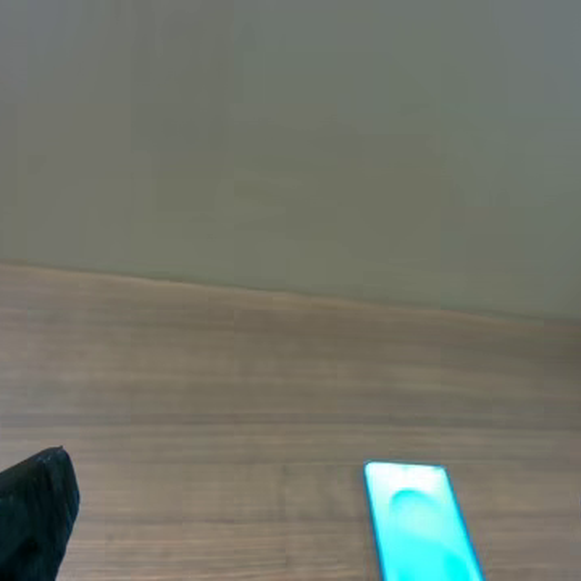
In the gripper frame, how far must I translate up or down so I'm aligned with the phone? [meters] -> Down 0.245 m
With 0.13 m more along my pointing direction, would I still be short of the phone? Answer yes or no. -> Yes
Which direction, left or right, aligns the end effector with the phone? -> Right
